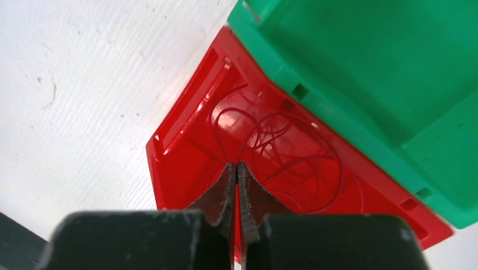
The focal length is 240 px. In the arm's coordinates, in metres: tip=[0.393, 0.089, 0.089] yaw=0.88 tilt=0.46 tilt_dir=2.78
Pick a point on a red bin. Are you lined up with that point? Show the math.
Red bin: pixel (185, 141)
Spot straight below the gripper: (251, 124)
Error right in the picture: about -0.046 m
Error up in the picture: about -0.003 m
Picture right, in the arm's axes = (cos(yaw), sin(yaw)) = (cos(0.88), sin(0.88)) = (0.637, 0.771)
Picture up, in the arm's axes = (-sin(yaw), cos(yaw)) = (-0.771, 0.637)
Move = error right * picture right + error up * picture up = -0.046 * (0.637, 0.771) + (-0.003) * (-0.771, 0.637) = (-0.027, -0.037) m
New position = tip + move = (0.393, 0.089) + (-0.027, -0.037) = (0.366, 0.052) m
Distance to move = sqrt((-0.027)^2 + (-0.037)^2) = 0.046 m
Lined up (within 0.02 m)? 0.046 >= 0.02, so no
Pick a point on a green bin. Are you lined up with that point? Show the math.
Green bin: pixel (366, 68)
Spot straight below the gripper: (251, 124)
Error right in the picture: about 0.084 m
Error up in the picture: about 0.049 m
Picture right, in the arm's axes = (cos(yaw), sin(yaw)) = (cos(0.88), sin(0.88)) = (0.637, 0.771)
Picture up, in the arm's axes = (-sin(yaw), cos(yaw)) = (-0.771, 0.637)
Move = error right * picture right + error up * picture up = 0.084 * (0.637, 0.771) + 0.049 * (-0.771, 0.637) = (0.016, 0.096) m
New position = tip + move = (0.393, 0.089) + (0.016, 0.096) = (0.409, 0.185) m
Distance to move = sqrt(0.016^2 + 0.096^2) = 0.097 m
Lined up (within 0.02 m)? 0.097 >= 0.02, so no
